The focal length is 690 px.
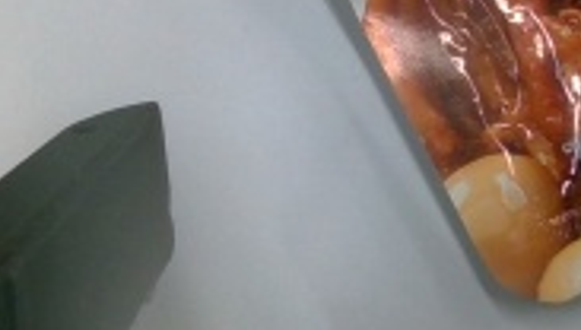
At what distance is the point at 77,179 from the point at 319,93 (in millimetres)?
75

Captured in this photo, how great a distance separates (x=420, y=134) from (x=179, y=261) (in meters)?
0.05

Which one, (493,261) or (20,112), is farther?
(20,112)

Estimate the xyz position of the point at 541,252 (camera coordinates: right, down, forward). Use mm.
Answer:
(43, 15, 116)

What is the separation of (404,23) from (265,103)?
3.3 cm

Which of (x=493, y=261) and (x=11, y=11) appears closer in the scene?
(x=493, y=261)

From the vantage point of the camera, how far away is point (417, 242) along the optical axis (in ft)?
0.42

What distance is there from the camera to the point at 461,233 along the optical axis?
0.417 feet

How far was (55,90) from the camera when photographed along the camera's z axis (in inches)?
6.15

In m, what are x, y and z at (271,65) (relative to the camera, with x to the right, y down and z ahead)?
(-0.004, -0.021, 0.149)

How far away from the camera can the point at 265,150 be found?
0.465ft

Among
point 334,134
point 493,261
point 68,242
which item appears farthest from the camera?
point 334,134

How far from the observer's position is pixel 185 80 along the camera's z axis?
15.1 centimetres

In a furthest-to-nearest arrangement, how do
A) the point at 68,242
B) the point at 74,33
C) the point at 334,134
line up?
the point at 74,33 > the point at 334,134 > the point at 68,242

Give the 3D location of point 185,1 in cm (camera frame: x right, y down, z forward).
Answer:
(-2.3, -3.7, 16.0)

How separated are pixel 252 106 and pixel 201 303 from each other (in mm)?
40

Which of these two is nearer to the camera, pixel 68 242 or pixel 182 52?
pixel 68 242

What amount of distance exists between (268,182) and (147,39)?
4.5 centimetres

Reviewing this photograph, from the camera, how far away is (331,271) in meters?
0.13

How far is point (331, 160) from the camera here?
0.453 ft

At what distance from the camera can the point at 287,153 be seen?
0.14 m

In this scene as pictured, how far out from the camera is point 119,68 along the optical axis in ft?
0.51

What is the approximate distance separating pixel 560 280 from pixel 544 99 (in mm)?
34
